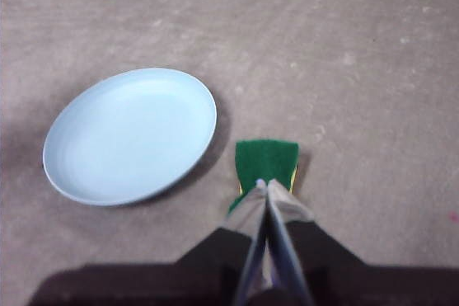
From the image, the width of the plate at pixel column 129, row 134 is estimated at twenty centimetres.
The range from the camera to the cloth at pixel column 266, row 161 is thirty-eight centimetres.
